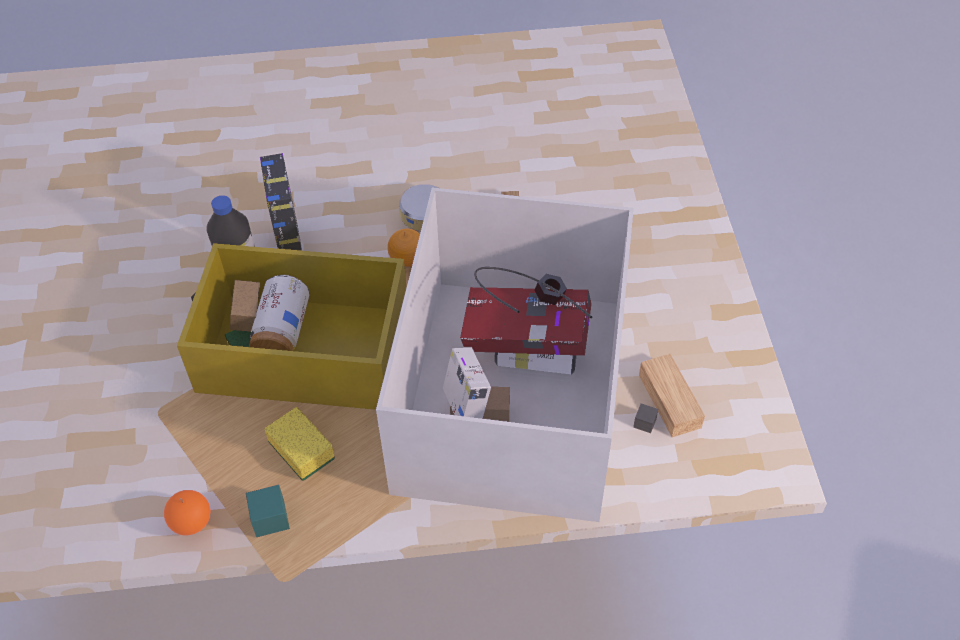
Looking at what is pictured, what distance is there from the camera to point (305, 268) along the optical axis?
174.8cm

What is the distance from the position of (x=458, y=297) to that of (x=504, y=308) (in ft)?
0.557

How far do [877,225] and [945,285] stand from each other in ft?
0.785

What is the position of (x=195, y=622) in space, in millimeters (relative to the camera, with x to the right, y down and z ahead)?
(-577, 613, 2268)

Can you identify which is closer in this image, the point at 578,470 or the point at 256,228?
the point at 578,470

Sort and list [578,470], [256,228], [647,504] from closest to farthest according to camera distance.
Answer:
1. [578,470]
2. [647,504]
3. [256,228]

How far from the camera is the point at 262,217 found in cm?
193.8

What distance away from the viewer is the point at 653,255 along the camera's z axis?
1872mm

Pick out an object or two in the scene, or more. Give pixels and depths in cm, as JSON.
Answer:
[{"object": "nut", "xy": [548, 294], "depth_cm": 162.4}]

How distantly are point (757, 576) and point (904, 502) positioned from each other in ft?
1.253

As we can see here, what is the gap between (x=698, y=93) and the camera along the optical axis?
324.1cm

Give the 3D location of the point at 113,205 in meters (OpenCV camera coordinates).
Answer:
(-0.642, -0.201, 1.961)

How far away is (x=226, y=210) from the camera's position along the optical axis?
1.717 m

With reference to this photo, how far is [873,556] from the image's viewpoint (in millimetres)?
2338

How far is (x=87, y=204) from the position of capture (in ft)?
6.441

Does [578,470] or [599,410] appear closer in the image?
[578,470]

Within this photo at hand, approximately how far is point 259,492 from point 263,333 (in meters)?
0.242

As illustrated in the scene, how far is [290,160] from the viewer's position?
2024mm
